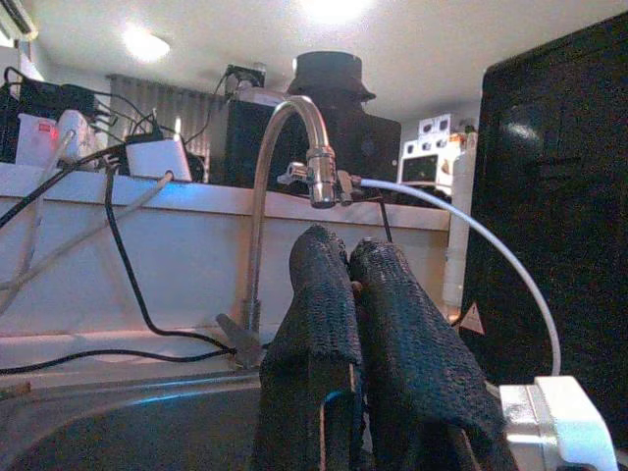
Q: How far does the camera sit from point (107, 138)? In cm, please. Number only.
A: 49
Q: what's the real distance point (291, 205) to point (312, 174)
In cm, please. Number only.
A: 21
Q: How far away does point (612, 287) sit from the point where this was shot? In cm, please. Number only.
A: 41
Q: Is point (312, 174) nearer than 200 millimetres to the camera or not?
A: No
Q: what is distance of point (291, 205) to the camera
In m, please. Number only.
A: 0.56
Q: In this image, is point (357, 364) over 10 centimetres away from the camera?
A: No
